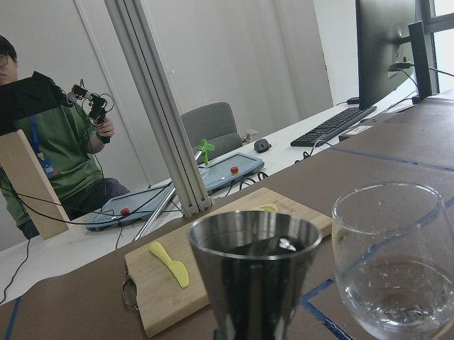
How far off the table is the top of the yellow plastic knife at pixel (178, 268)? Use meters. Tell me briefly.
Its top is 0.023 meters up.
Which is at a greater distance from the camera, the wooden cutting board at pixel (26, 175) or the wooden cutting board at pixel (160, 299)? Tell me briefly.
the wooden cutting board at pixel (26, 175)
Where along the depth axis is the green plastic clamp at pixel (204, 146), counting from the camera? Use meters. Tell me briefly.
About 1.401 meters from the camera.
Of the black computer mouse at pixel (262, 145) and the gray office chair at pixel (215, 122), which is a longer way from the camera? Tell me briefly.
The gray office chair is deeper.
